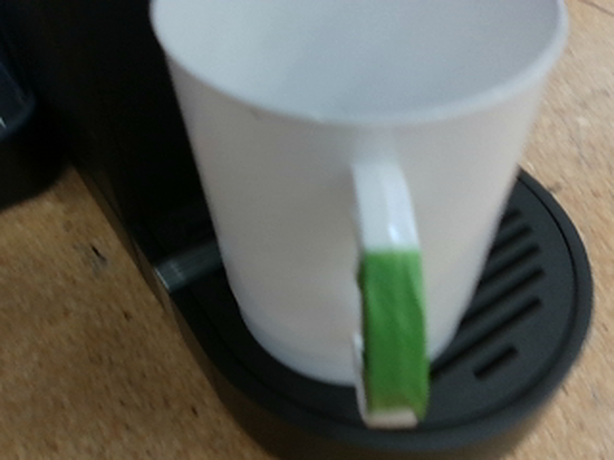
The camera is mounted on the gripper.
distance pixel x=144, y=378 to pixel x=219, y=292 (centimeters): 4
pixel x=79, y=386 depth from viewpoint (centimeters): 18
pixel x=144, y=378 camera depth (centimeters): 18
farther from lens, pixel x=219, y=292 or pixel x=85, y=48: pixel x=219, y=292
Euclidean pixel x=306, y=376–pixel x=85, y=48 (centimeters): 10
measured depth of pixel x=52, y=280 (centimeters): 21
